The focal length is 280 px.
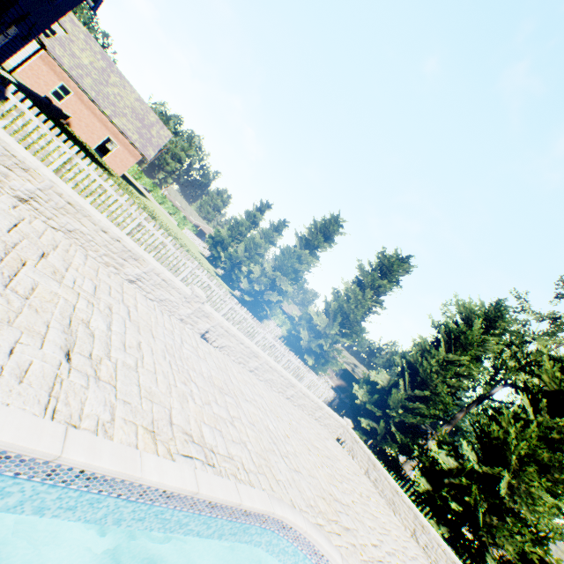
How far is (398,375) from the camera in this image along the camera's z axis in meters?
16.8

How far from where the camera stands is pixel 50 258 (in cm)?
480

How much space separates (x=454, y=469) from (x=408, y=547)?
11.9 feet

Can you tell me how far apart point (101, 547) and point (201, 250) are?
46336 mm

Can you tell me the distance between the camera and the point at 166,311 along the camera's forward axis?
757cm

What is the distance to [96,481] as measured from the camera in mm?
2693

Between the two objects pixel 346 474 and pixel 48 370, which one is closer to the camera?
pixel 48 370

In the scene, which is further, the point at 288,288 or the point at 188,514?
the point at 288,288

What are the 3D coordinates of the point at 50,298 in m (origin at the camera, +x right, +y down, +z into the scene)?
(-3.24, 0.23, 3.95)

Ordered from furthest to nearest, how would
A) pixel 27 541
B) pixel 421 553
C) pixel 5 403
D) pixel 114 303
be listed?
pixel 421 553 → pixel 114 303 → pixel 27 541 → pixel 5 403

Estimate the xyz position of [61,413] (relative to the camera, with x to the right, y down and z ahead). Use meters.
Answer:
(-2.12, 1.26, 2.70)

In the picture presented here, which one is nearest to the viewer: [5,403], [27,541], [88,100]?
[5,403]

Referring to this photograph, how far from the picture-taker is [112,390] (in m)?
3.52

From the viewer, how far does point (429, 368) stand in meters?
15.0

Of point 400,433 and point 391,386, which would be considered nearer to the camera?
point 391,386

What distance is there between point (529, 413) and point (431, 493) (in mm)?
5350

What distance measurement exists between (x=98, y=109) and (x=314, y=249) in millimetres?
24562

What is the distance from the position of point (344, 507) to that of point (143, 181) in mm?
76530

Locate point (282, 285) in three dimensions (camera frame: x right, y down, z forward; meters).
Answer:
(0.04, 0.38, 26.72)

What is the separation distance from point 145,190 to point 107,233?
196 ft

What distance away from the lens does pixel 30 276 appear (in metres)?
3.96

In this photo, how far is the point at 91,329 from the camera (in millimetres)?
4172

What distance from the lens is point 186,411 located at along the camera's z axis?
4543 millimetres
